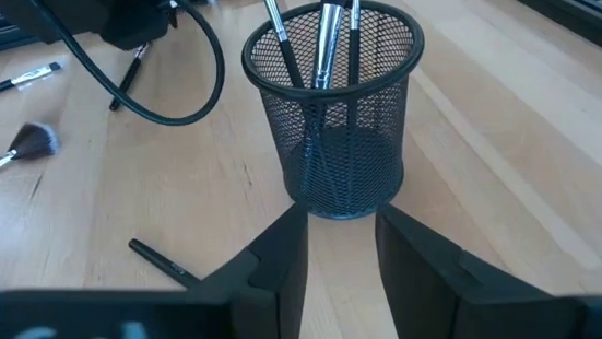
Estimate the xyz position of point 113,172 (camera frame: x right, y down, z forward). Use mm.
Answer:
(-152, 2, 290)

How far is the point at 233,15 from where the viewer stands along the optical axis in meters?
0.46

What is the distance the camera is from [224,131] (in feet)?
1.00

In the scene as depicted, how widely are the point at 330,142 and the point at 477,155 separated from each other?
12.4 cm

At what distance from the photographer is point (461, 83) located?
0.30 meters

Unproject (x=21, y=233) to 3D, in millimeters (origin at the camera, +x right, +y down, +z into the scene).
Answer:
(-202, 46, 259)

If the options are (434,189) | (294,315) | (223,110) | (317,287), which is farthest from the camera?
(223,110)

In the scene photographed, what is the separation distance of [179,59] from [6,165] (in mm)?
193

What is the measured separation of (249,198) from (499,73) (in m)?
0.24

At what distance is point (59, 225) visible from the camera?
0.848 ft

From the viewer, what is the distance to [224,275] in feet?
0.21

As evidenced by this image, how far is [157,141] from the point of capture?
0.31 metres

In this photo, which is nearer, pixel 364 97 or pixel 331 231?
pixel 364 97

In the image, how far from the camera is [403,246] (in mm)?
81

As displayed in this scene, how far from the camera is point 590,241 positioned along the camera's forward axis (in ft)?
0.62

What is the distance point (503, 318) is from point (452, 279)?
1.5 centimetres

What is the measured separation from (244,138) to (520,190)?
20.3 cm

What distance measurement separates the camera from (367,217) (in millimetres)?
223

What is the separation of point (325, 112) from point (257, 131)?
139 millimetres

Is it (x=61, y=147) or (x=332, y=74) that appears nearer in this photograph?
(x=332, y=74)

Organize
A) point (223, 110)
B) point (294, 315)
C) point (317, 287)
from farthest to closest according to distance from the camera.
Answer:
point (223, 110), point (317, 287), point (294, 315)

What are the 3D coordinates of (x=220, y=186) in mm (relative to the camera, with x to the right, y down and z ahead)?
(-59, 12, 261)

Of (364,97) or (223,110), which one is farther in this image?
(223,110)
